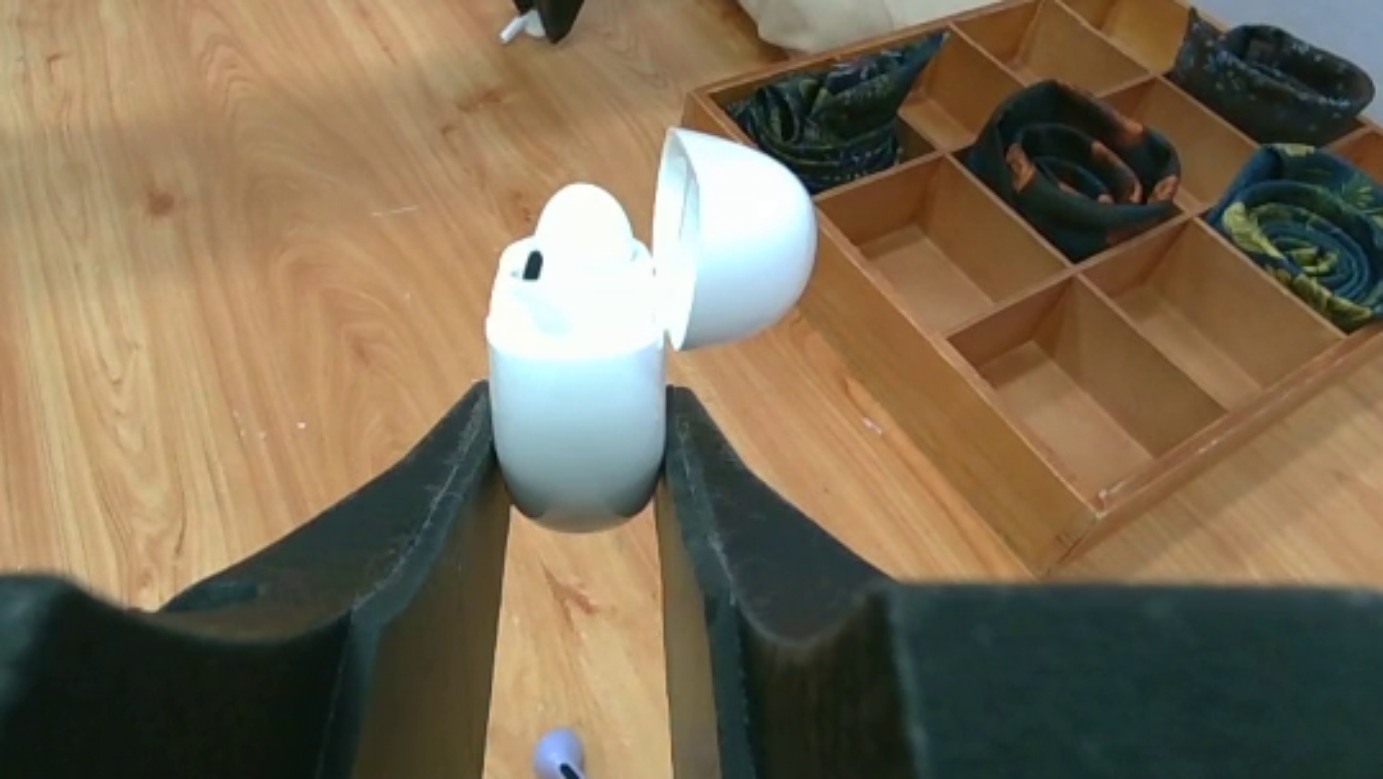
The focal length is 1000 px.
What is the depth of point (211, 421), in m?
0.379
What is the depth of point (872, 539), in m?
0.382
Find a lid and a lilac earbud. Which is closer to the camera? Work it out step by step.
Lid: at (733, 216), depth ~ 11.3 cm
Lilac earbud: at (559, 759), depth ~ 30.1 cm
Depths: 11.3 < 30.1
Closer to the camera: lid
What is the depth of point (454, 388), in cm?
40.4
